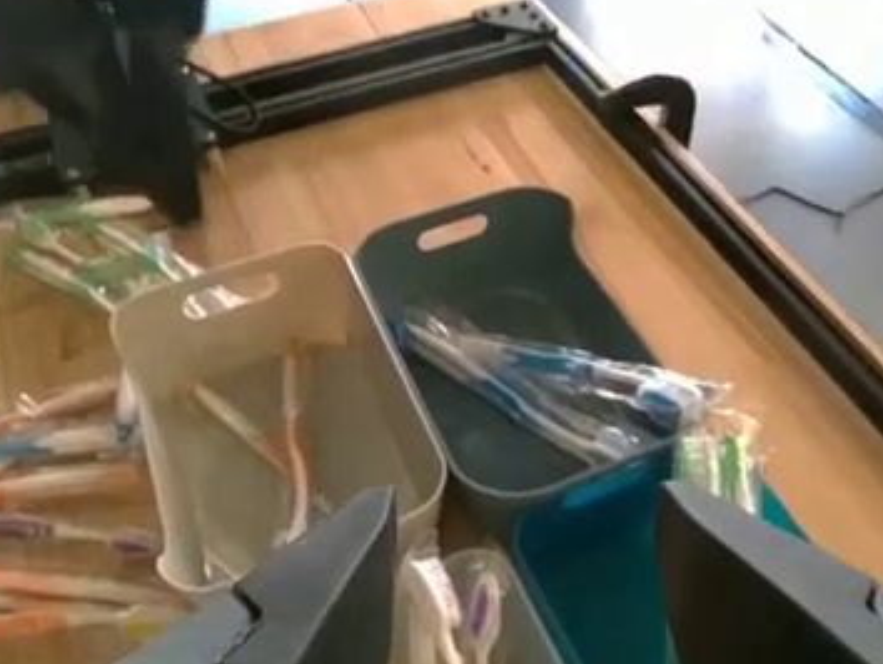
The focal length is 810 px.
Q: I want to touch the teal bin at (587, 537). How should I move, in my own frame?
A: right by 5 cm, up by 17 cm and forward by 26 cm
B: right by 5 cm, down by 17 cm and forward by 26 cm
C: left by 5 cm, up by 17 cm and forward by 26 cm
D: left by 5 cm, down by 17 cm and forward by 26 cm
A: B
